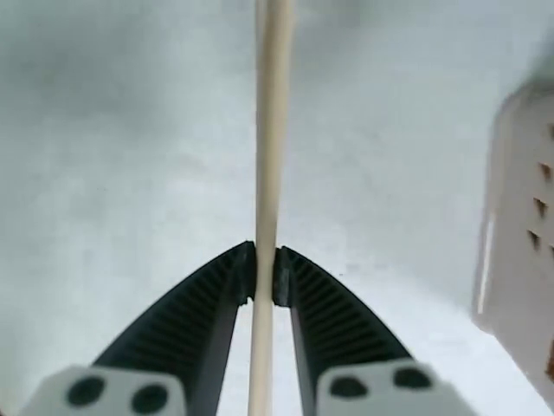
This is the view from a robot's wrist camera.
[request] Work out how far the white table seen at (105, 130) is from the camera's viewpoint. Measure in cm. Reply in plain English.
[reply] Measured from the camera, the white table seen at (105, 130) is 18.3 centimetres away.
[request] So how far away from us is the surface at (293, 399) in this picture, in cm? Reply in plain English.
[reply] From the lens, the surface at (293, 399) is about 25.5 centimetres away.
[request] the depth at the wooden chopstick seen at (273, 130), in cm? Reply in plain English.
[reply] The z-distance from the camera to the wooden chopstick seen at (273, 130) is 18.8 centimetres.
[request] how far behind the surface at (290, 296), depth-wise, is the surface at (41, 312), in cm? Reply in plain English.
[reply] Depth-wise, the surface at (41, 312) exceeds the surface at (290, 296) by 10.0 centimetres.
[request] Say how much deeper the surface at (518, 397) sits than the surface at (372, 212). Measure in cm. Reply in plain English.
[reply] From the viewpoint, the surface at (518, 397) is farther than the surface at (372, 212) by approximately 6.3 centimetres.
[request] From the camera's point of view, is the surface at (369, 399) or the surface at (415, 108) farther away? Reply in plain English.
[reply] Out of the surface at (415, 108) and the surface at (369, 399), the one further from the camera is the surface at (415, 108).
